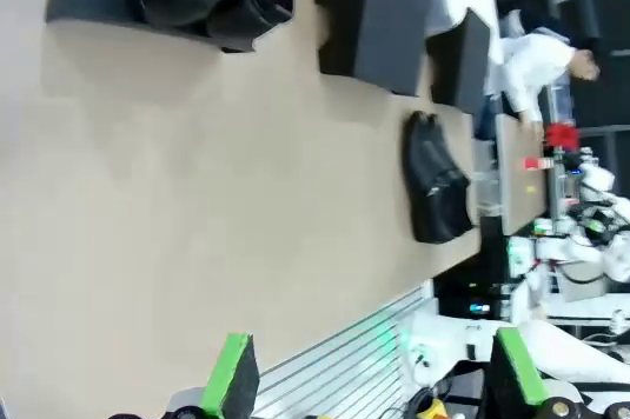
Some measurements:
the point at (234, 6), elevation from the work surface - 12.8 centimeters
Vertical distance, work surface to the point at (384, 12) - 8.7 centimeters
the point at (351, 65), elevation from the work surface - 5.6 centimeters
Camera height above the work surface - 38.4 centimeters
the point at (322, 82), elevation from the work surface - 0.0 centimeters
